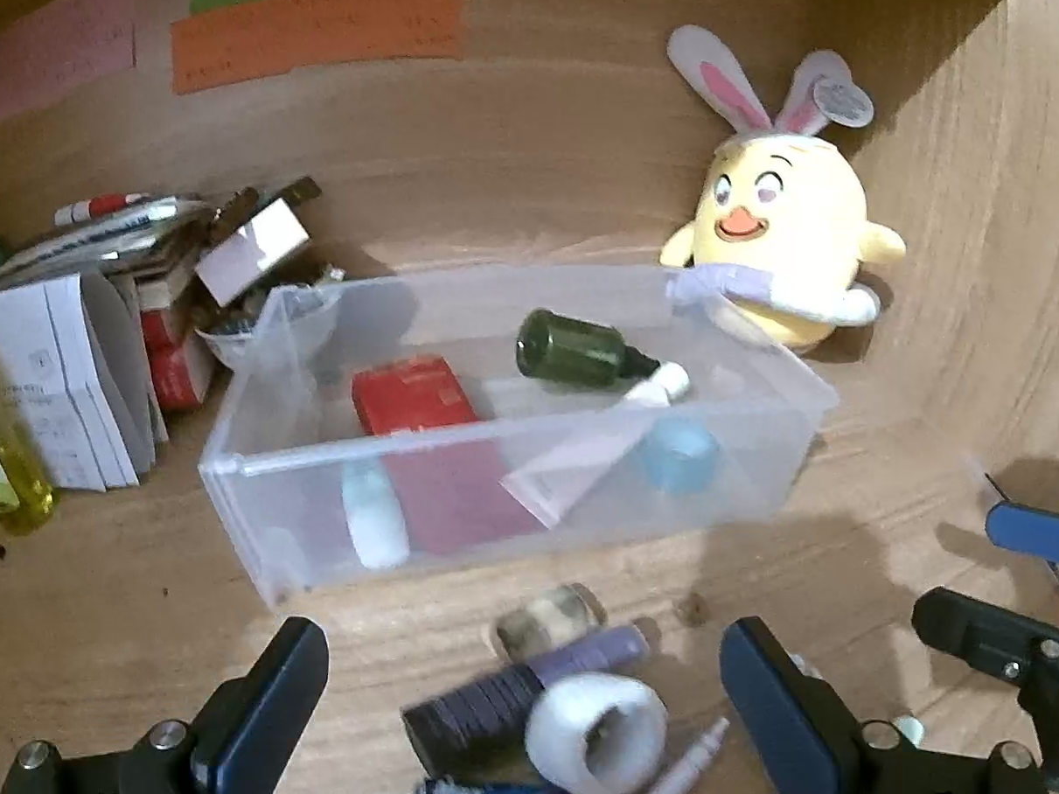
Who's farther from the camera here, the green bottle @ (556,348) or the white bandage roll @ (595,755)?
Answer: the green bottle
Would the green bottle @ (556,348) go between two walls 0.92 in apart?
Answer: no
